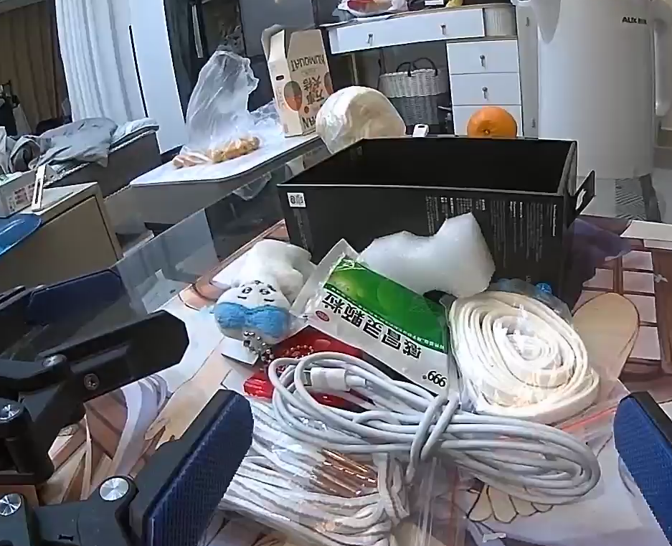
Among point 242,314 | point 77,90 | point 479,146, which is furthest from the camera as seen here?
point 77,90

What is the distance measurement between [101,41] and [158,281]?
3639 millimetres

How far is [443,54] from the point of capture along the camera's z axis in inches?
79.84

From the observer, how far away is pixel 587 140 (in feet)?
1.302

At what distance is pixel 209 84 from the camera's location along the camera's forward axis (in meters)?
1.196

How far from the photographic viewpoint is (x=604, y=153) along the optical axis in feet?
1.285

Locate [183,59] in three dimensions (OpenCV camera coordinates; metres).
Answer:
(-1.155, -1.480, 2.750)

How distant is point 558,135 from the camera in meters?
0.426

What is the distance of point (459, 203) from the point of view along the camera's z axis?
0.215 m

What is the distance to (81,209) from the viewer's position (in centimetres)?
69.4

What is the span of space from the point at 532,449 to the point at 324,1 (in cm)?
251.5

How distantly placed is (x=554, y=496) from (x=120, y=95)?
153.70 inches

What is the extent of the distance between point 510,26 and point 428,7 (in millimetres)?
424

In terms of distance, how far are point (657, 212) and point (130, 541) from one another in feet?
1.358

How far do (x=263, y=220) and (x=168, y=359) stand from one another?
1.078 feet

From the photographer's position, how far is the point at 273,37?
1.209m

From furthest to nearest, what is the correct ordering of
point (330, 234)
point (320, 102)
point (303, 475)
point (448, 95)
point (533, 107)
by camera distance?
point (448, 95) → point (533, 107) → point (320, 102) → point (330, 234) → point (303, 475)

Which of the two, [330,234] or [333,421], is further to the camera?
[330,234]

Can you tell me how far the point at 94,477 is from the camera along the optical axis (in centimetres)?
18.7

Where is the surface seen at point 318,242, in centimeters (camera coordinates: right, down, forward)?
(-1.1, -2.0, 28.4)

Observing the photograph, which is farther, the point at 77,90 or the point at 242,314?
the point at 77,90

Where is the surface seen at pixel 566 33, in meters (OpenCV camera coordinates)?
(0.223, -0.250, 0.356)
